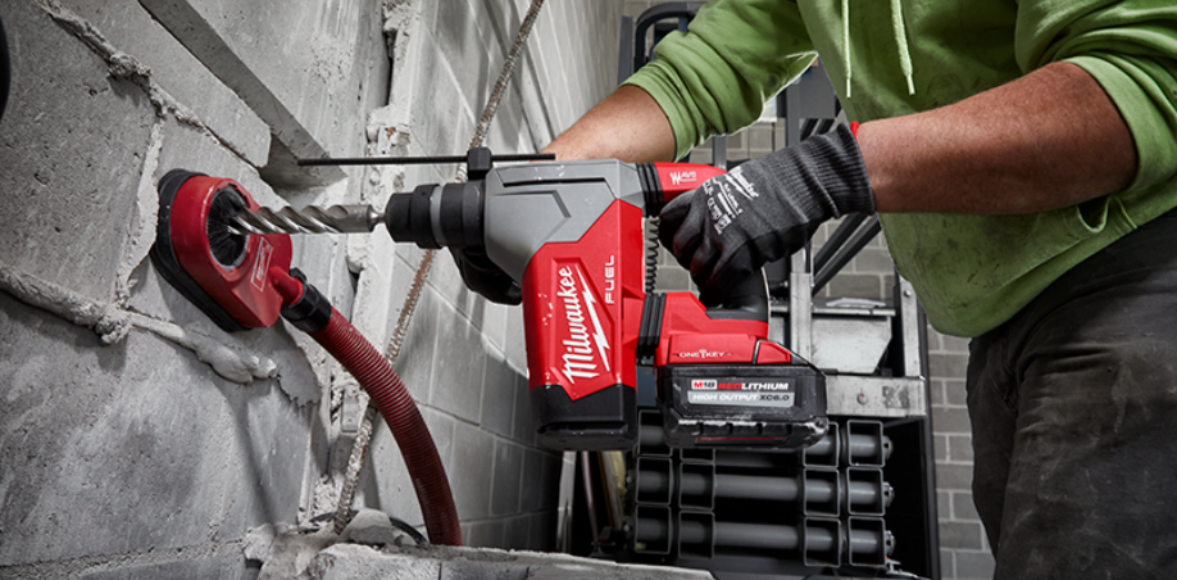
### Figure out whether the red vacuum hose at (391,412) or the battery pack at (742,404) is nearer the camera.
The battery pack.

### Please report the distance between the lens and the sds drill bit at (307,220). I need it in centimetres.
67 centimetres.

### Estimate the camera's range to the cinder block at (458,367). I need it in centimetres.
123 centimetres.

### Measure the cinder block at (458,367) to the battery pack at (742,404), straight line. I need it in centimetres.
64 centimetres.

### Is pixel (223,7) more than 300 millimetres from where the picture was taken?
Yes.

